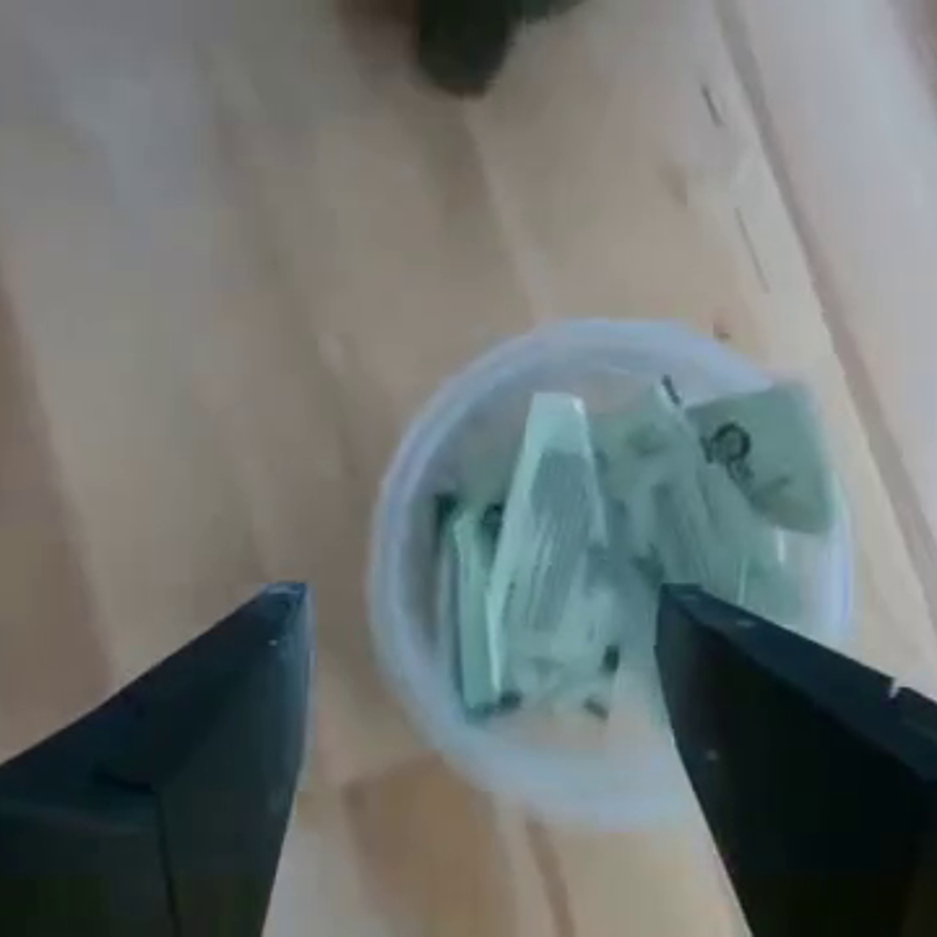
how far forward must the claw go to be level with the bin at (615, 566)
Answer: approximately 65 millimeters
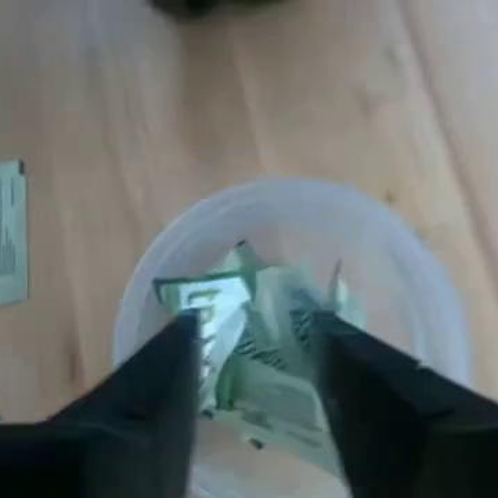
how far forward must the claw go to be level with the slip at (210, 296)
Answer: approximately 26 millimeters
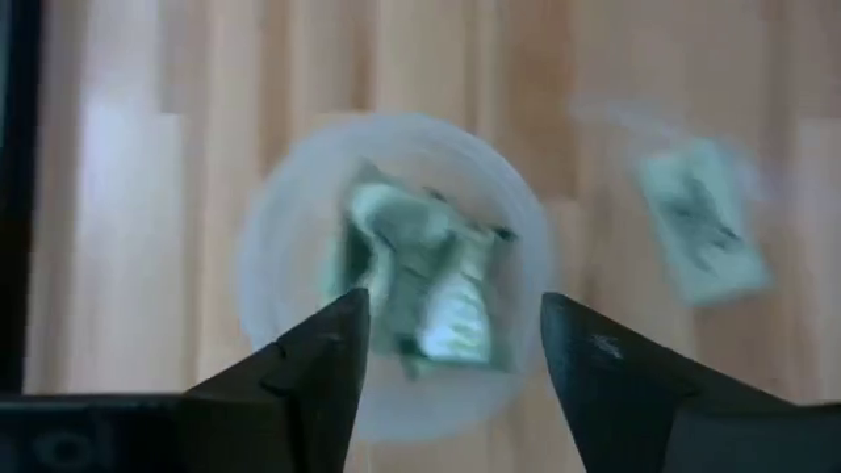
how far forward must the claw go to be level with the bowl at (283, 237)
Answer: approximately 95 millimeters
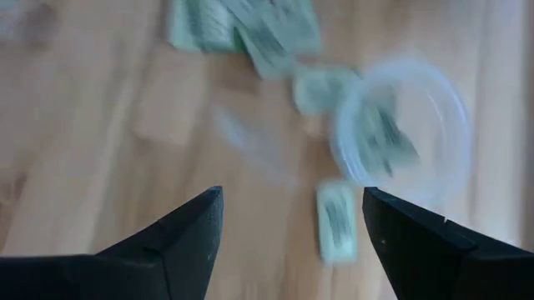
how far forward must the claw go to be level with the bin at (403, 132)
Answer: approximately 142 millimeters
